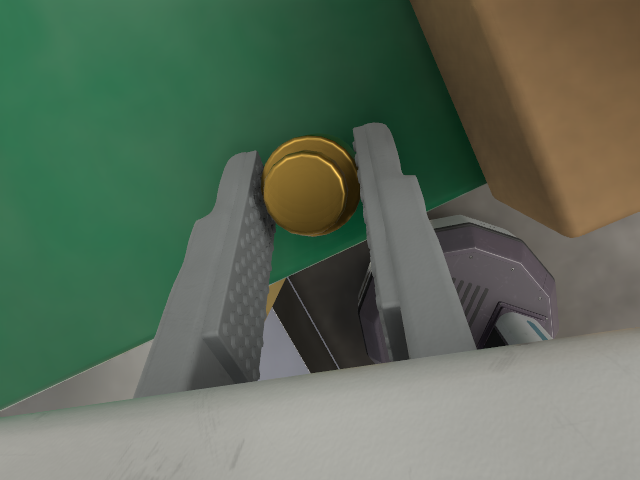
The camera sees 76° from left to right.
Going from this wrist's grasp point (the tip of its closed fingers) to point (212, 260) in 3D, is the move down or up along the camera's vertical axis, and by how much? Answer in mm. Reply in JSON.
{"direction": "down", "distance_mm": 37}

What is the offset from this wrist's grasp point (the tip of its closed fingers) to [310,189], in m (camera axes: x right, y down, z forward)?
(0.000, 0.019, -0.037)

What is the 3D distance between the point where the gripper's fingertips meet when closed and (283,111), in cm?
2.4

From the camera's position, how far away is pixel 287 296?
125.4cm

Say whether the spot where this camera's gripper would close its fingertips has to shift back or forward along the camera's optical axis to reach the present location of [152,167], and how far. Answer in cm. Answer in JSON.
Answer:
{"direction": "forward", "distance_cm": 2.3}

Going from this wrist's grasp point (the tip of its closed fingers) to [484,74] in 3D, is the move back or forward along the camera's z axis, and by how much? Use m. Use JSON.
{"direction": "back", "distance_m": 0.041}

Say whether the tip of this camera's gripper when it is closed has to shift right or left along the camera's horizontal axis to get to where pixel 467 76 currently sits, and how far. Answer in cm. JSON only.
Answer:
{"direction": "right", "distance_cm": 4.4}

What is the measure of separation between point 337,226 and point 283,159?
0.091 ft

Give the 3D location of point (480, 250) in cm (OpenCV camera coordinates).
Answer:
(40.3, 2.6, 102.3)

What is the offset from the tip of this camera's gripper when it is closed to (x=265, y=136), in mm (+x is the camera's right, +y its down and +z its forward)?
(-19, -8, 16)

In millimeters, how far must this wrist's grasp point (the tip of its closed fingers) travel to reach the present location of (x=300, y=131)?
18

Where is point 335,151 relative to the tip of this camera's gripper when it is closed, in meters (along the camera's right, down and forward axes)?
(0.007, 0.007, -0.027)

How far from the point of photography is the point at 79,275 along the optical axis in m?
0.18

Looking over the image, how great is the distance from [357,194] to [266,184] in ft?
0.09

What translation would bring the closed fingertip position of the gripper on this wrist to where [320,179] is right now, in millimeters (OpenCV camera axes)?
(3, 17, -38)

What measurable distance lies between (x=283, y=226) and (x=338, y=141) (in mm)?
34

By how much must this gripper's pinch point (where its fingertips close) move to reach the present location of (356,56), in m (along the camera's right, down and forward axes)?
(0.016, -0.034, 0.005)

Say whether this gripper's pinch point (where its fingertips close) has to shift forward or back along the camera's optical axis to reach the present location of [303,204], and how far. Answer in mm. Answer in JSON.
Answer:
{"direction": "back", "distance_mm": 36}

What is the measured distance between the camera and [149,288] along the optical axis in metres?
0.18

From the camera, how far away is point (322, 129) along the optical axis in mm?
155
